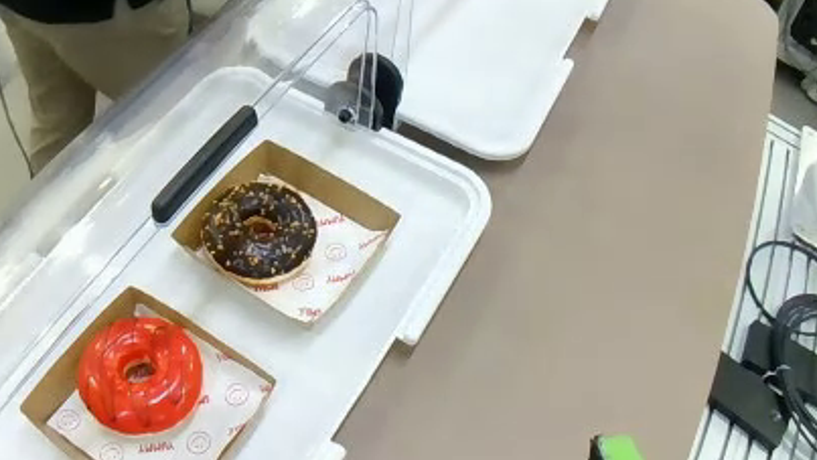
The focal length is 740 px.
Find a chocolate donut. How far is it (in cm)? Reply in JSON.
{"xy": [262, 230], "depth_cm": 59.5}
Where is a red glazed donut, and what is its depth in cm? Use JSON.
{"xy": [140, 367], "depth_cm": 52.1}
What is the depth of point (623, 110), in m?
0.737
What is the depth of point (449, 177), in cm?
64.3
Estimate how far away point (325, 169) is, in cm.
62.4
